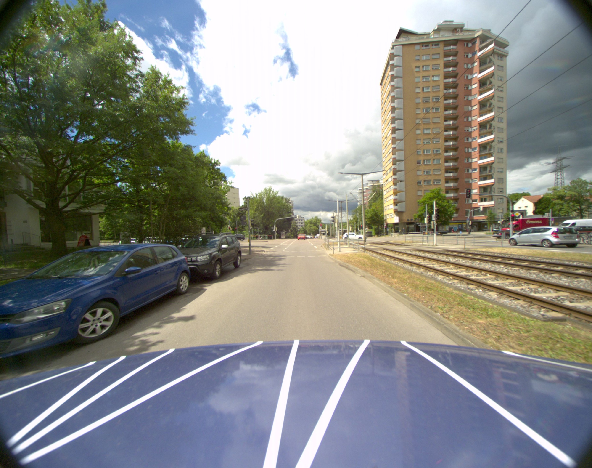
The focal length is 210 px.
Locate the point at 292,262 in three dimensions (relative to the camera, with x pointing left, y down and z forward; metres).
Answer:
(0.26, 1.53, 11.95)

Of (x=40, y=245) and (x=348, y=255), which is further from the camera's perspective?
(x=40, y=245)

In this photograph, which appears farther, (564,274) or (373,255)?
(373,255)

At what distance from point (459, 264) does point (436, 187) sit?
187 ft

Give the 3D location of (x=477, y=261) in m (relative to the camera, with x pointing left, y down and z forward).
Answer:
(-9.06, 1.28, 10.42)

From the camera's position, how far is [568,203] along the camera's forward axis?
76485 mm

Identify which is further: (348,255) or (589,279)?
(348,255)

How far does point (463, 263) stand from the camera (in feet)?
33.1

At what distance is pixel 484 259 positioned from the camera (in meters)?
11.7

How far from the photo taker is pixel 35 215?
54.1ft

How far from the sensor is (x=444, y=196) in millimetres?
45282

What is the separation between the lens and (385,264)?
32.5ft

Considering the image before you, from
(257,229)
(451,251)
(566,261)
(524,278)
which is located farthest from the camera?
(257,229)

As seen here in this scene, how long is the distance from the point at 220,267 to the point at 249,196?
6977 cm

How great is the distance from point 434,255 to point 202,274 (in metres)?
14.3

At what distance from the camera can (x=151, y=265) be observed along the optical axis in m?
4.72

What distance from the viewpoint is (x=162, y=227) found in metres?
11.4

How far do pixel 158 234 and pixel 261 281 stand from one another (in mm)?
7224

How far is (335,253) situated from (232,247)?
8.59 m

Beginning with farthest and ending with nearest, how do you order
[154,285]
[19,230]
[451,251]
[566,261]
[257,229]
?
[257,229], [19,230], [451,251], [566,261], [154,285]

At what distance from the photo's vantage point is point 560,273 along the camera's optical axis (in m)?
7.84

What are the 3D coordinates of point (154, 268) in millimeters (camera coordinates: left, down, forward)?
(3242, 722, 4708)

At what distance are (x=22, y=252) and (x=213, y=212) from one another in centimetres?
1394
